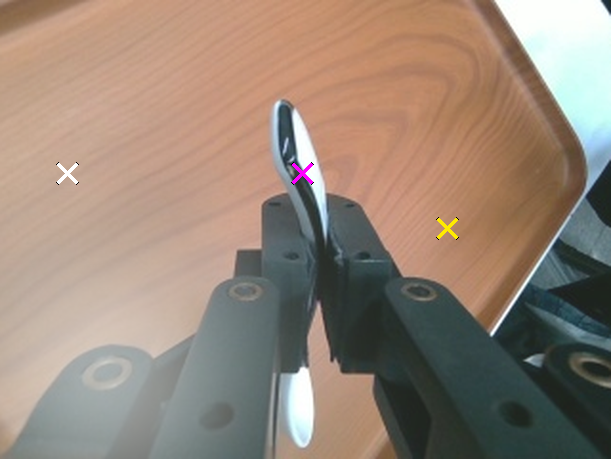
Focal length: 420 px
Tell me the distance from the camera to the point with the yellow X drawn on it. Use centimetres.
Roughly 25.8 centimetres
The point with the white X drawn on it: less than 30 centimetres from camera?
Yes
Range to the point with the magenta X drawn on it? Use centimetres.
Roughly 9.3 centimetres
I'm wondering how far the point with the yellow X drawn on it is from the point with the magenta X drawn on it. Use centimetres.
Roughly 18.7 centimetres
